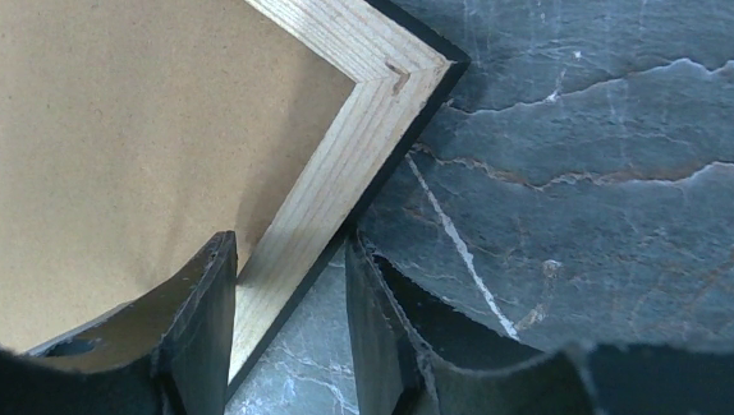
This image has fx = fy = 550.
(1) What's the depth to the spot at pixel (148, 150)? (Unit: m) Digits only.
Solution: 0.160
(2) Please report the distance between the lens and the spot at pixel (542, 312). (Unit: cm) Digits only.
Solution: 14.1
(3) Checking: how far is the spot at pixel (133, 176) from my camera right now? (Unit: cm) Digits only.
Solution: 16.5
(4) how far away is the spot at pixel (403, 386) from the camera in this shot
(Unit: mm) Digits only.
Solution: 70
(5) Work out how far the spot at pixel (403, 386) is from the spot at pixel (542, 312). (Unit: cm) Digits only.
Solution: 8.1
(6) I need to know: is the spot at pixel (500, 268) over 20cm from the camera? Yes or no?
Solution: no
